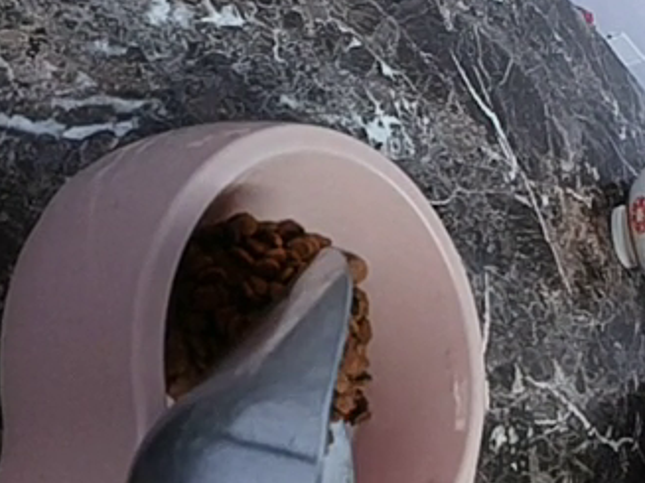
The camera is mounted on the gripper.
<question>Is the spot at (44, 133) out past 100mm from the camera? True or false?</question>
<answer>True</answer>
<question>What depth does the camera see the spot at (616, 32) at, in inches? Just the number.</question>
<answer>25.1</answer>
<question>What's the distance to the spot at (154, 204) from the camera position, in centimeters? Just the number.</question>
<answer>15.1</answer>
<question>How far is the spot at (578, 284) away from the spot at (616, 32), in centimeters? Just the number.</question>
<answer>35.3</answer>
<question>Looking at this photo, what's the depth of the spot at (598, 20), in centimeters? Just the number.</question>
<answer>62.3</answer>
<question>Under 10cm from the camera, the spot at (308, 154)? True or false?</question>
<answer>False</answer>
